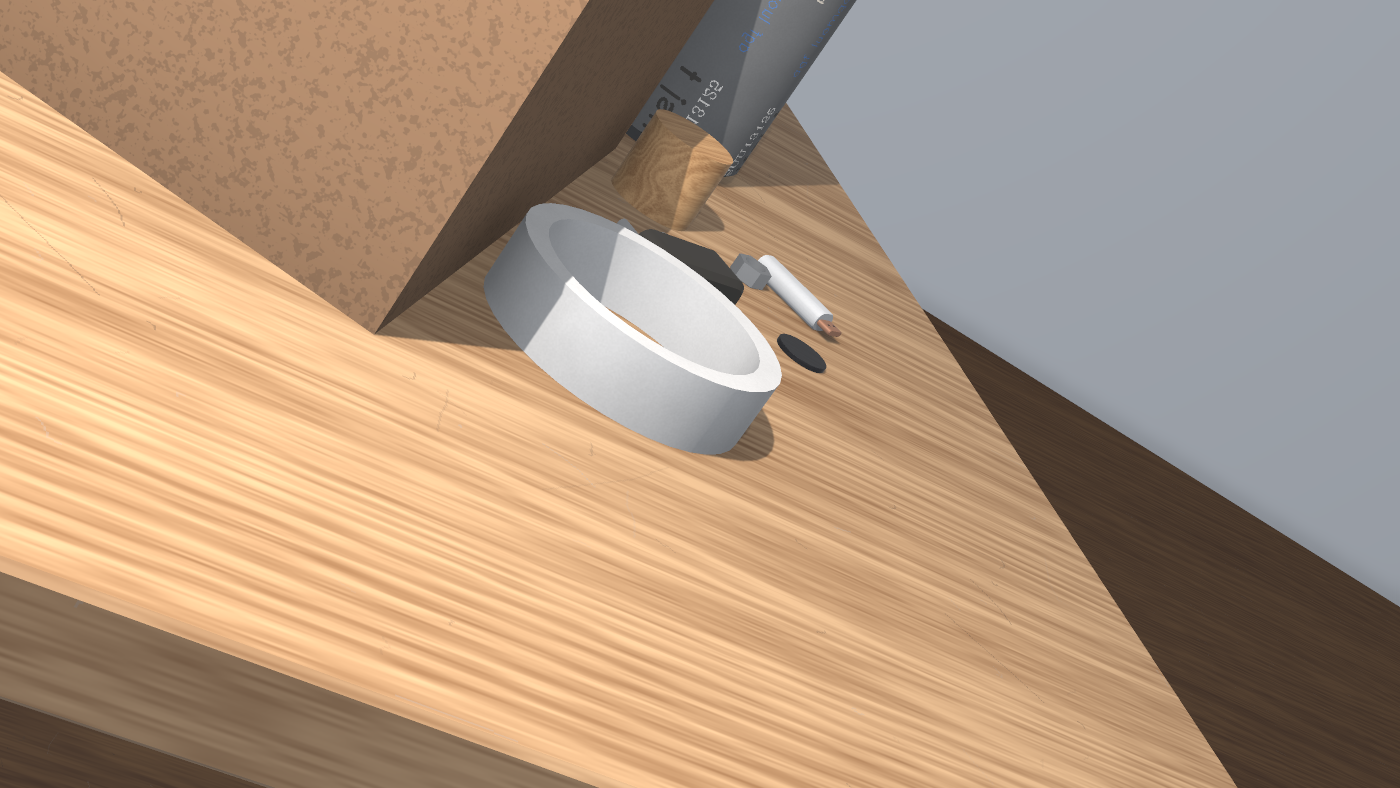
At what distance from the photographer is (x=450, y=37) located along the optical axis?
21.92 inches

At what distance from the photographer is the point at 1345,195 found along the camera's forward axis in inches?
149.36

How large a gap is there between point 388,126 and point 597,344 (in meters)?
0.095

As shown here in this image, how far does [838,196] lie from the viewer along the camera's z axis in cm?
102.1

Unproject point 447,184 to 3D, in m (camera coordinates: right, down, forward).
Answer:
(-0.065, -0.054, 0.567)

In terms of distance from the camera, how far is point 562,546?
1.784 feet

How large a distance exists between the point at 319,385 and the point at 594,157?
29.3 cm

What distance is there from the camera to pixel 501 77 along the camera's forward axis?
557mm

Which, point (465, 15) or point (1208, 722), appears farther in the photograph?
point (1208, 722)

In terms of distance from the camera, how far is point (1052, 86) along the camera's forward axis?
3.707 meters

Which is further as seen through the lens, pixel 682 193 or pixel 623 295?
pixel 682 193

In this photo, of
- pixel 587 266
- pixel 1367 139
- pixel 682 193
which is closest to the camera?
pixel 587 266

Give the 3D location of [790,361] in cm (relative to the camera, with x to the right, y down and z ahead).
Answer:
(3.2, -1.1, 77.4)

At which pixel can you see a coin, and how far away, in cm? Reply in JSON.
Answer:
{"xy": [801, 353], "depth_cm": 78.1}

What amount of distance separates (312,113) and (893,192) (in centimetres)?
324.8

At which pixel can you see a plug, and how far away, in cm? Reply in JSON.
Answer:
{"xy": [799, 297], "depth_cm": 82.2}

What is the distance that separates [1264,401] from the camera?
3.945 m

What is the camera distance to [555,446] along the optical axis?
1.942 feet

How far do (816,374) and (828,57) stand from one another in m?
2.959
